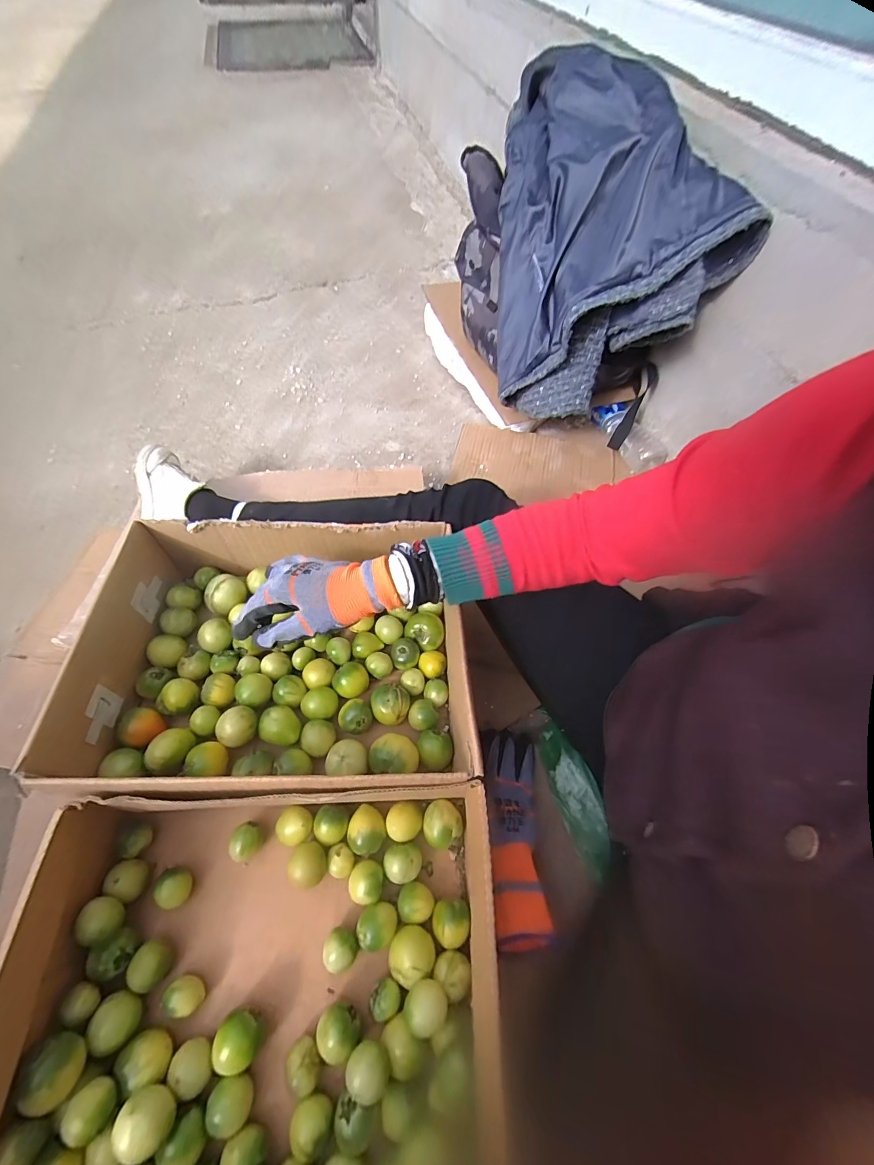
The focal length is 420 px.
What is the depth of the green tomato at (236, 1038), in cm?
33.1
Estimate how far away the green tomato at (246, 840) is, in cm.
40.3
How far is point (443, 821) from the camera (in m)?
0.40
